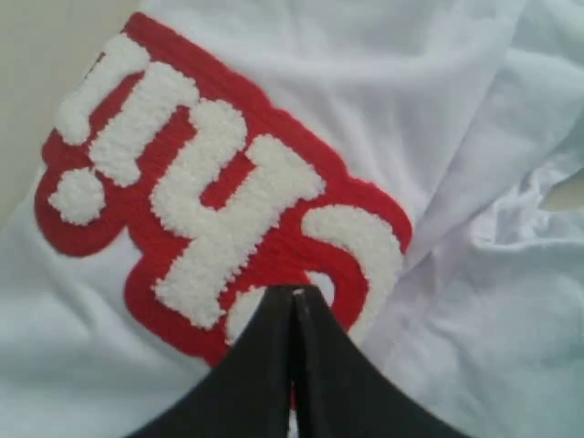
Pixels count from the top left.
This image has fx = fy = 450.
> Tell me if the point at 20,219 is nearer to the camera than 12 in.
Yes
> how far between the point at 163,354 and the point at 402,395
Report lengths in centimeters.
14.4 cm
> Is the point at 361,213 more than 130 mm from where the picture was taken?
Yes
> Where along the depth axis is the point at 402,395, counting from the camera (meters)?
0.070 m
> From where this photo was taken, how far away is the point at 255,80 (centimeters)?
20.1 cm
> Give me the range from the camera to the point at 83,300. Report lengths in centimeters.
19.3 cm
